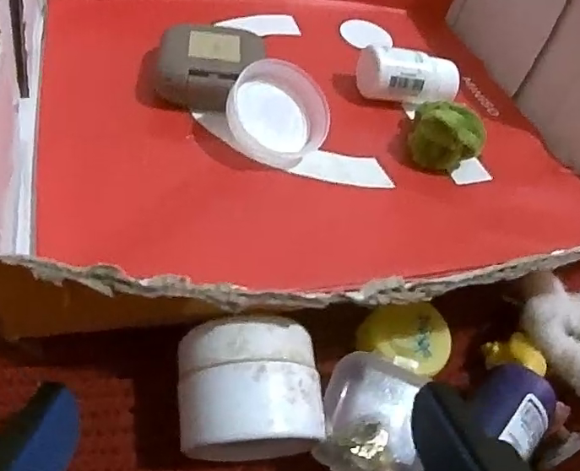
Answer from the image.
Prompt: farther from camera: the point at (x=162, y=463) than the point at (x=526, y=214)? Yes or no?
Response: No

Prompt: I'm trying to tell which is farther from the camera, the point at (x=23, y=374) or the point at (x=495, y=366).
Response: The point at (x=495, y=366)

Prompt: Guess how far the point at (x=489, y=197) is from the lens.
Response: 217 mm

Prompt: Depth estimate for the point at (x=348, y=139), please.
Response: 222 mm

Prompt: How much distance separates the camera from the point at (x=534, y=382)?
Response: 139 mm

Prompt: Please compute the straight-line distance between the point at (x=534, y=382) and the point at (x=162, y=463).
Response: 110 mm

